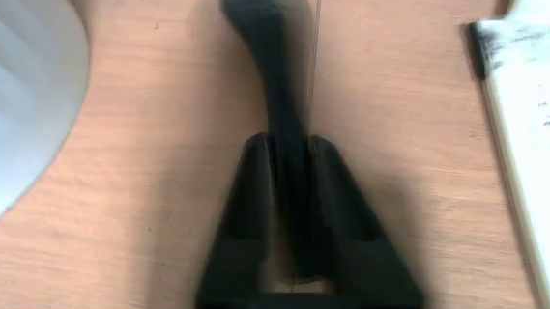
The white-bladed knife at <538, 125> lies at roughly 5.3 inches from the camera.
In this image, the depth of pixel <484, 170> is roughly 5.5 inches.
The camera sees the holder at <7, 95> at a depth of 4.6 inches.
The distance between the lens and pixel <442, 11> is 6.5 inches.
From where the picture was taken, pixel <23, 200> is about 5.6 inches away.
The camera sees pixel <30, 223> at a depth of 5.6 inches.
In this image, the depth of pixel <213, 33> is roughly 6.5 inches.
distance from the white-bladed knife at <538, 125> to the holder at <7, 95> is roughly 8.4 inches
